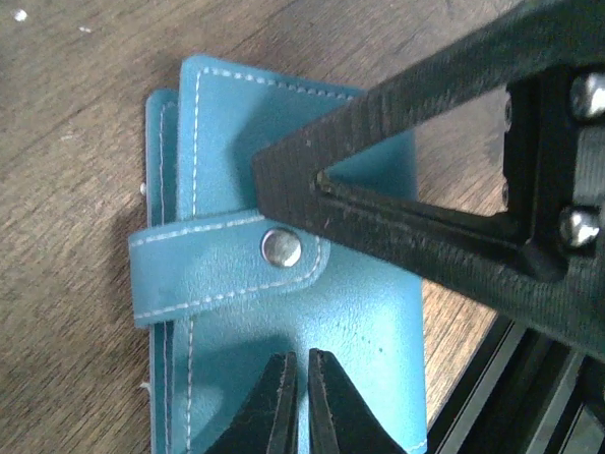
What is the distance between the camera and the teal card holder at (307, 258)?
Approx. 9.6 cm
The spot at (199, 274) or the spot at (245, 36), which one's closer?
The spot at (199, 274)
what depth is the spot at (399, 417) at
Approx. 10.5 cm
the camera and the spot at (43, 360) more than 4.7 cm apart? True or false?
True
the depth at the spot at (195, 393)?
Approx. 9.0 cm
